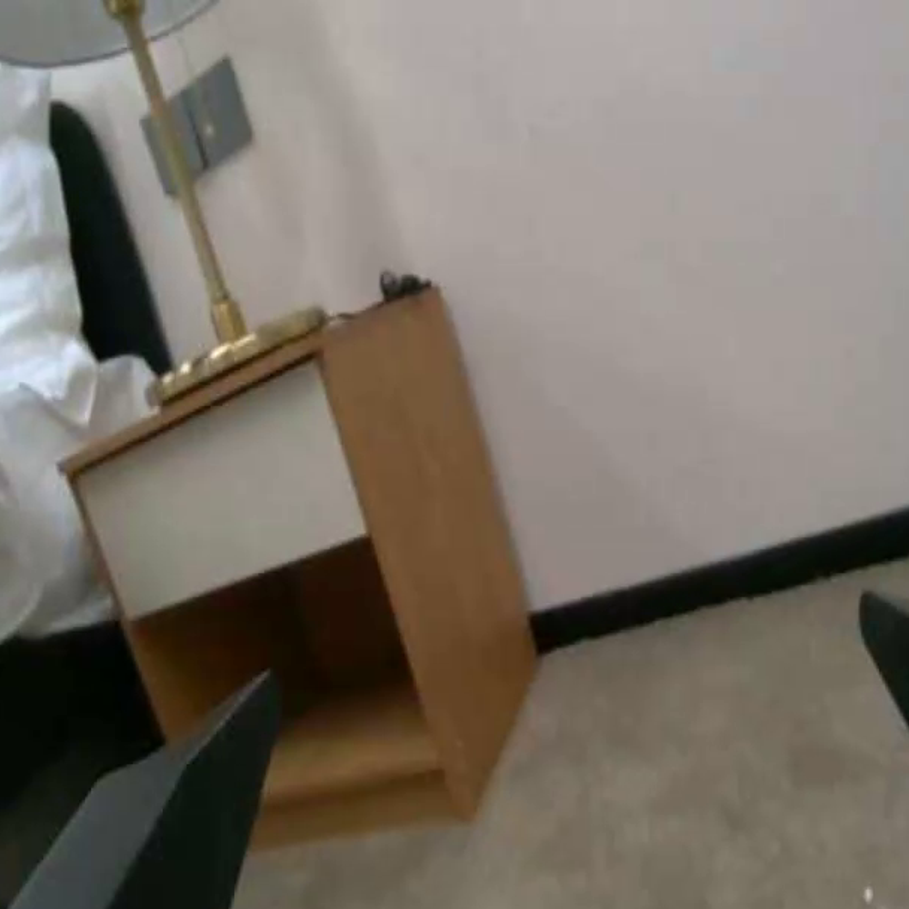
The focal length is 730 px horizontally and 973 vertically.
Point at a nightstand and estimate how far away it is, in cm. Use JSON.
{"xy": [299, 524], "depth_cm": 77.4}
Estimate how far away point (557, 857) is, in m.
0.71
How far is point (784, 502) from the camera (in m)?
0.94
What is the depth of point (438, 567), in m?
0.85
